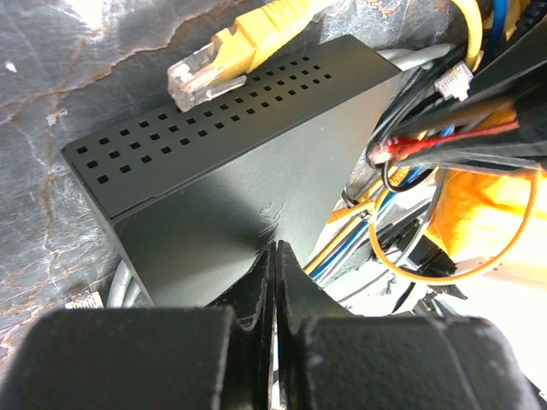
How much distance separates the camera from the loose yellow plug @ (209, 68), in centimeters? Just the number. 8.4
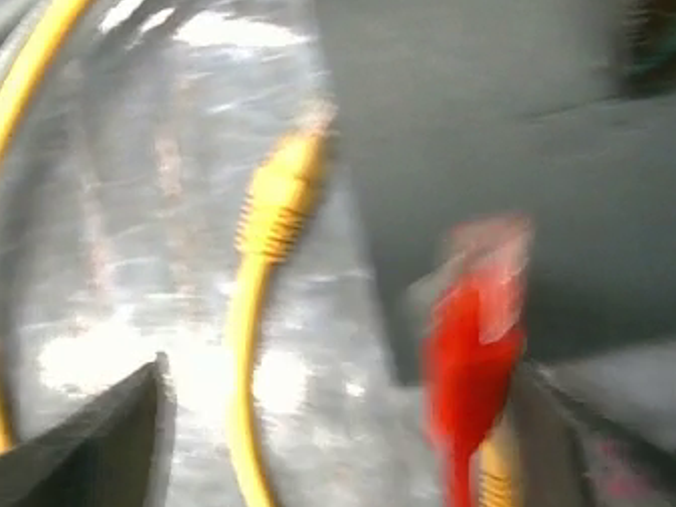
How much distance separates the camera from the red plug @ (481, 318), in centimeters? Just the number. 14.6
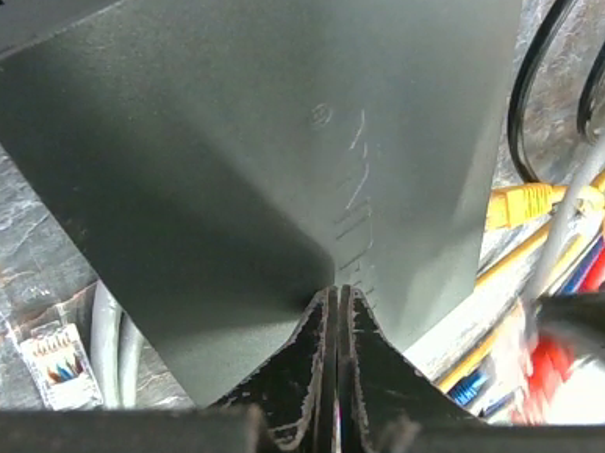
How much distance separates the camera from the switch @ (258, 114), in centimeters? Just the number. 10.1
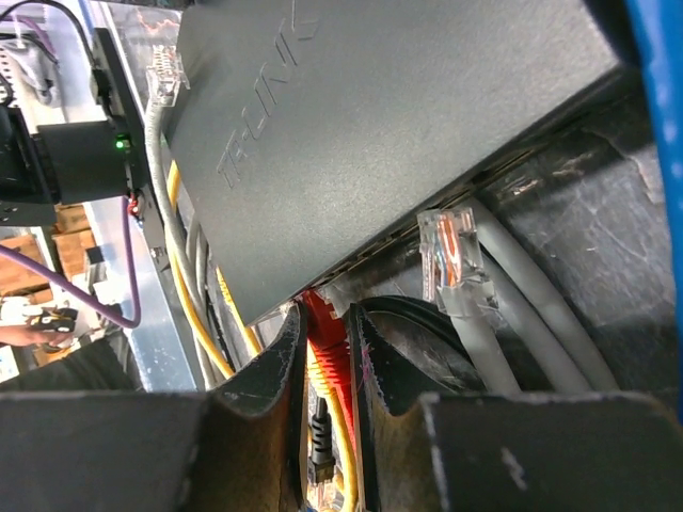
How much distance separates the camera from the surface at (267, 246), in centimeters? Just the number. 13.7
